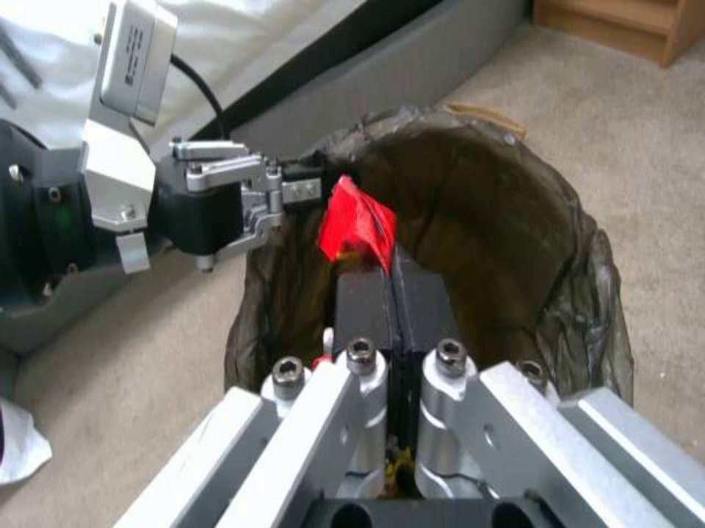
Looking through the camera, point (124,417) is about 68.1 centimetres away.
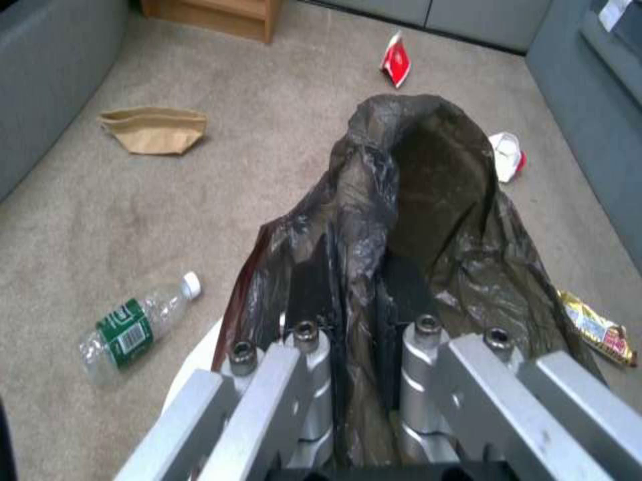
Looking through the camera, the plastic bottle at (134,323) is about 47.0 centimetres away.
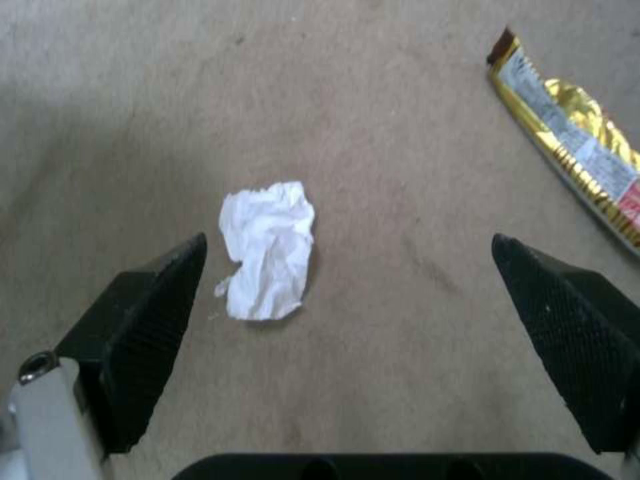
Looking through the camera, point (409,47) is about 35.3 centimetres away.
